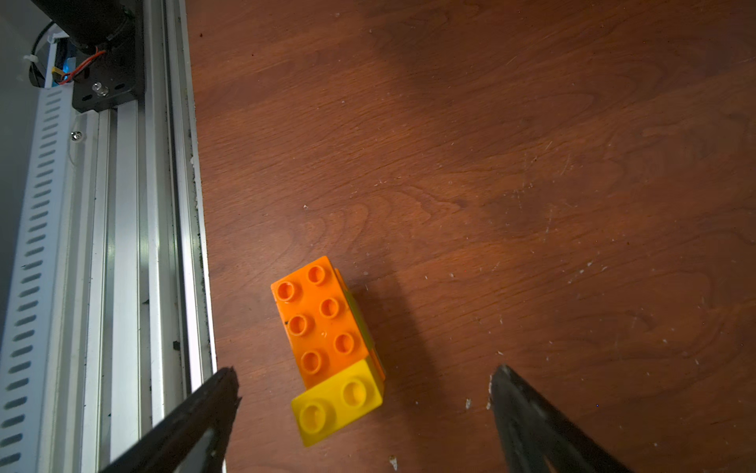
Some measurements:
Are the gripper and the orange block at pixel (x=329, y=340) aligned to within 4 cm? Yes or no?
yes
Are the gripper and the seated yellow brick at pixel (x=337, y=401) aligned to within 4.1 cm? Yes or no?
yes
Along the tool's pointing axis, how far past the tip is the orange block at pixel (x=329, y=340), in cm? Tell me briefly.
About 2.5 cm, forward only.
